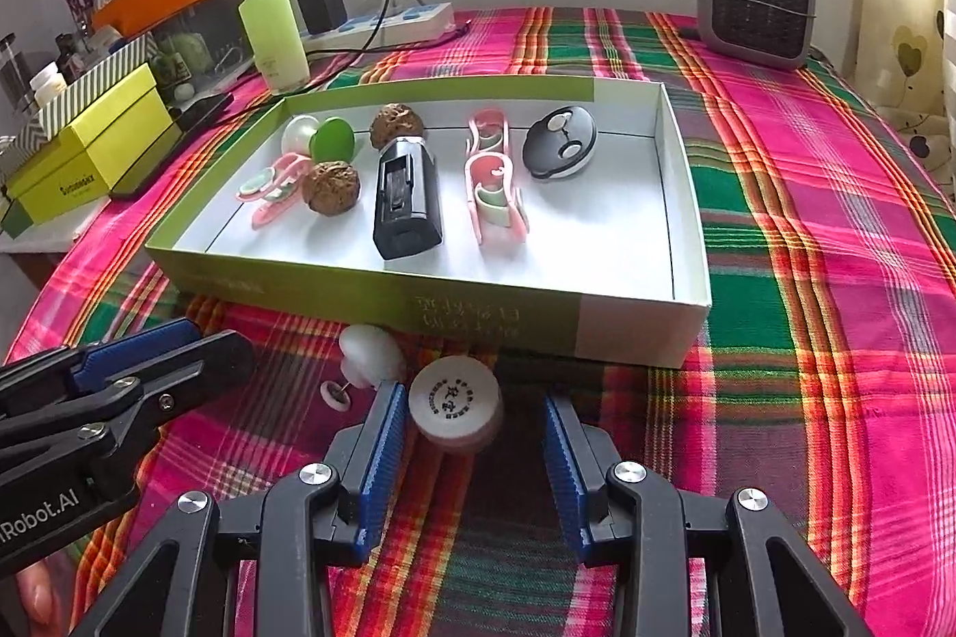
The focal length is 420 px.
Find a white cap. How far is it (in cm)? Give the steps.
Location: (457, 407)
Opposite edges: (456, 356), (456, 452)
Size in pixels = 452 − 356 = 96 px
Physical size ≈ 2.8 cm
Distance = focal length × physical size ÷ size in pixels = 420 × 2.8 ÷ 96 = 12.2 cm
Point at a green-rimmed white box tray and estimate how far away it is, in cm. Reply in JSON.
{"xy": [608, 277], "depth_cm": 15.7}
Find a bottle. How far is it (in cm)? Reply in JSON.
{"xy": [267, 16], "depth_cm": 30.2}
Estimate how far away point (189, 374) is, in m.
0.102
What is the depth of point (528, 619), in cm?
8.9
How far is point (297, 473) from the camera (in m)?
0.077
